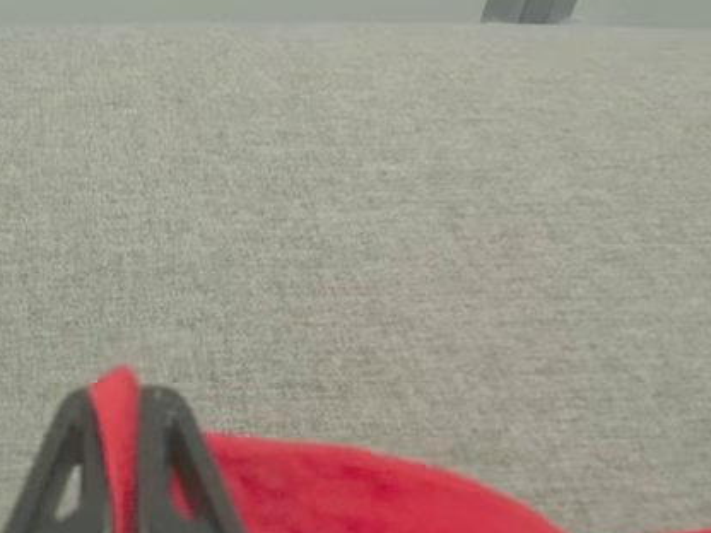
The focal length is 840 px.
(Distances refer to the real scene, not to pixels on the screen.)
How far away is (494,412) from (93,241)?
0.313 feet

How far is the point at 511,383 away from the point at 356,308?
1.38 inches

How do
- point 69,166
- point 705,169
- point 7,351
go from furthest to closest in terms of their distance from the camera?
point 705,169
point 69,166
point 7,351

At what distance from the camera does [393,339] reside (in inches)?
7.37

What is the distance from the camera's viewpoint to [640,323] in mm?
207

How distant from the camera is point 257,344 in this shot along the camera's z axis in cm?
17.7

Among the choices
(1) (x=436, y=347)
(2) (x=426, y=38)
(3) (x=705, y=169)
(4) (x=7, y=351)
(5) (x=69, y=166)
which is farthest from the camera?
(2) (x=426, y=38)

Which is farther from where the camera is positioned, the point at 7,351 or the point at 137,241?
the point at 137,241

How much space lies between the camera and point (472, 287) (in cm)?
20.6

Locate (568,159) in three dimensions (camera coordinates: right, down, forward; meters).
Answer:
(0.056, -0.029, 0.260)

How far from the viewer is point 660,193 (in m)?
0.254

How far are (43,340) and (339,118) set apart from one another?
126 millimetres

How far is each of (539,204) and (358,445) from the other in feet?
0.332

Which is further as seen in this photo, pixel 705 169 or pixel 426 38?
pixel 426 38

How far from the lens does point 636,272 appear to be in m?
0.222

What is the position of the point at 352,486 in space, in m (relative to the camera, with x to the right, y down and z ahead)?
(0.000, 0.038, 0.148)

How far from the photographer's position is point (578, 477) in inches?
6.63

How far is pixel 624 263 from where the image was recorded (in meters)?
0.224

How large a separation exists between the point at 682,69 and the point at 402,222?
6.22 inches

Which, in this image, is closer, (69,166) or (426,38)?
(69,166)

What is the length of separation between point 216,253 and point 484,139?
0.098 metres

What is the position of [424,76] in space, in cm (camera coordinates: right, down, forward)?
(2.1, -6.1, 29.5)

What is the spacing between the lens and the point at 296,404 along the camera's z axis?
0.546 ft
